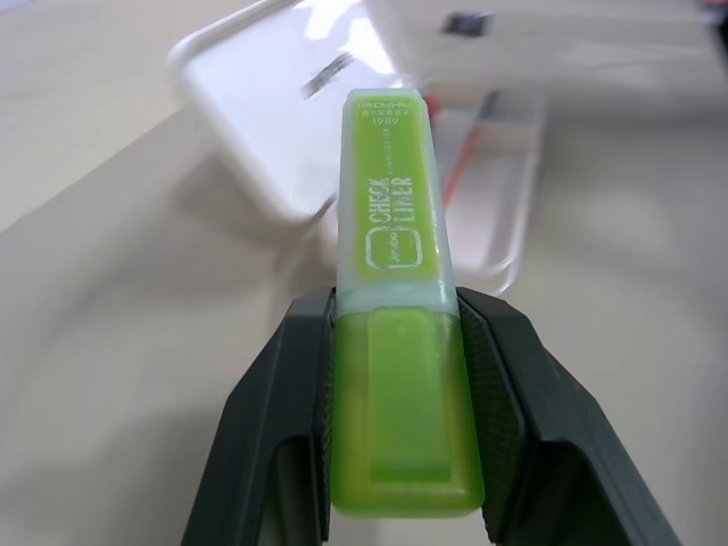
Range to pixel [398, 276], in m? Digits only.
0.089

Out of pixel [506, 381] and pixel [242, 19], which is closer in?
pixel [506, 381]

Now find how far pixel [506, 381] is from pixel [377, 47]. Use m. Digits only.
0.258

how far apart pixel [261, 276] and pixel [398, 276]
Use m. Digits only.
0.120

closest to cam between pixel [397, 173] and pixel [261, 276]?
pixel [397, 173]

